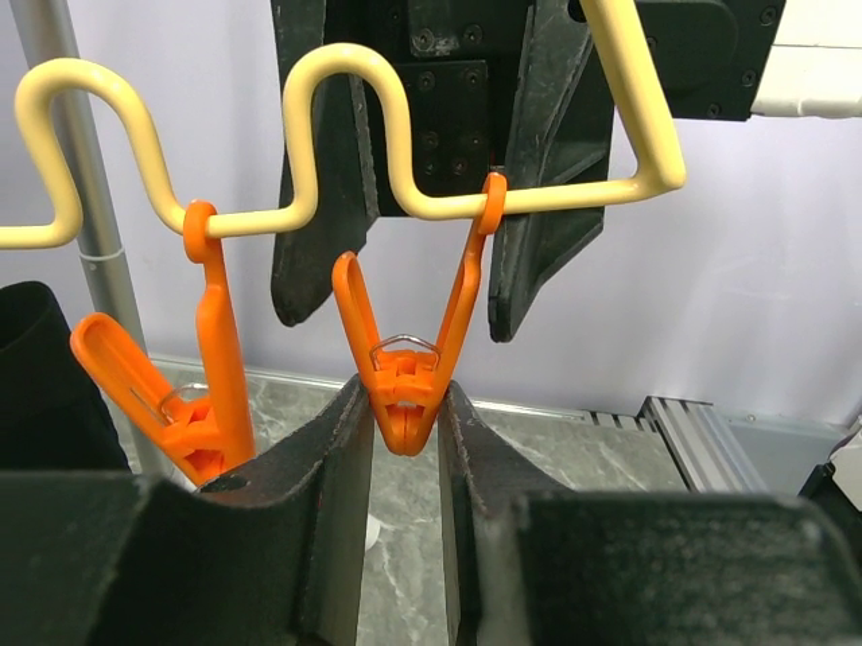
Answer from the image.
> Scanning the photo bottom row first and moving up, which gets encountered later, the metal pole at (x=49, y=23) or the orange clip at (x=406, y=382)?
The metal pole
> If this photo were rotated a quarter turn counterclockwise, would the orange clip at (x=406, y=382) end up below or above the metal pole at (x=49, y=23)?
Above
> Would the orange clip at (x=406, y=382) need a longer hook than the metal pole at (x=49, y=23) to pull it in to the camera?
No
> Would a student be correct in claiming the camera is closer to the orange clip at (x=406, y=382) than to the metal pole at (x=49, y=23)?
Yes
